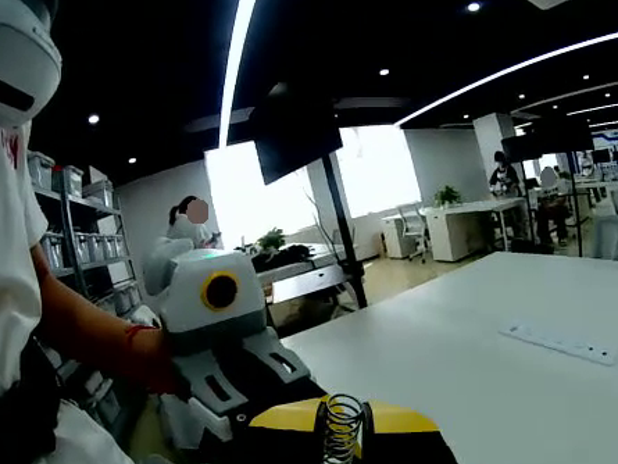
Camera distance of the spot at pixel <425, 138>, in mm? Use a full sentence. In camera coordinates, the spot at pixel <425, 138> has a depth of 5786 mm.
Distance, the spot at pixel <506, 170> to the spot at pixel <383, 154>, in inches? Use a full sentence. The distance separating the spot at pixel <506, 170> and the spot at pixel <383, 154> is roughly 97.0 in.
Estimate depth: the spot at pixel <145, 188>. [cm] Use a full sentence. The distance from the camera to the spot at pixel <145, 188> is 438.8 cm.
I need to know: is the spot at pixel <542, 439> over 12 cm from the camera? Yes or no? Yes
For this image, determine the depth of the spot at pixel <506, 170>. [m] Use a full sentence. The camera is separated from the spot at pixel <506, 170> by 3.725 m.
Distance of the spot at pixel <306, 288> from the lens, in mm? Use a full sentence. The distance from the camera to the spot at pixel <306, 288> is 1047 mm.
